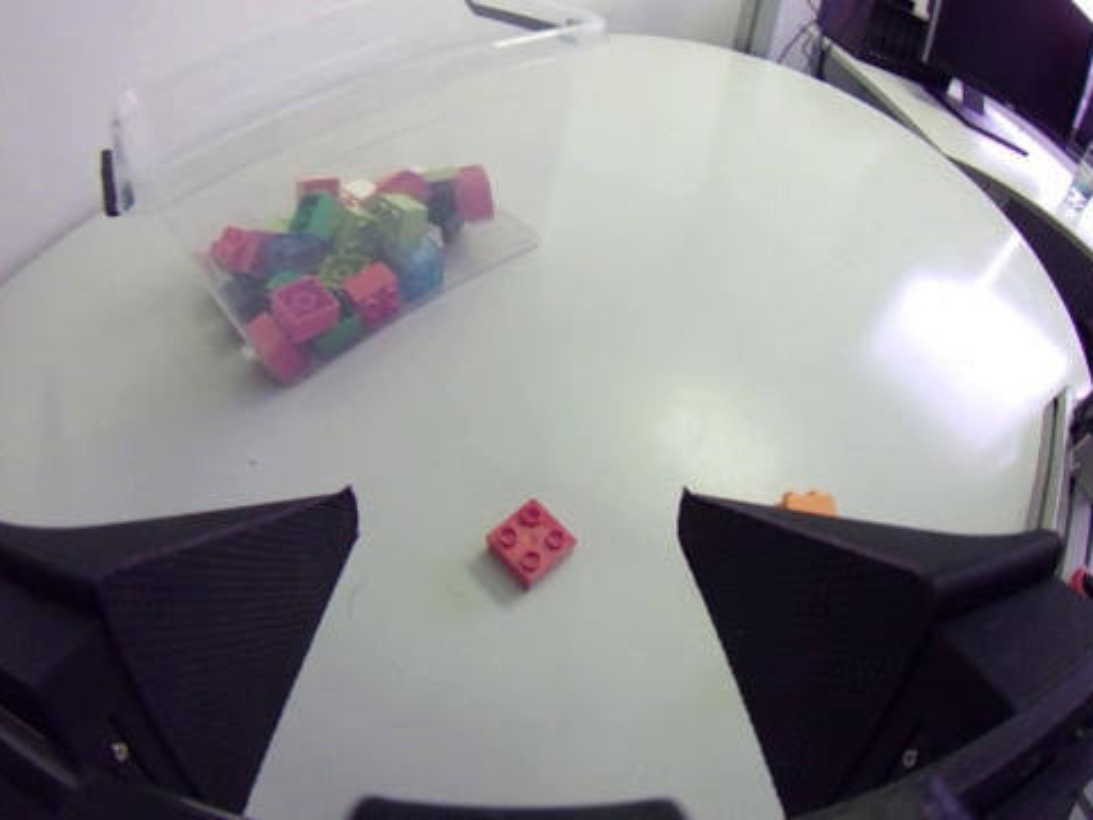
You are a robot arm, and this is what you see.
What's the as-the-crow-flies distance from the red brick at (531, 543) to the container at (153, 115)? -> Straight line: 35.6 cm.
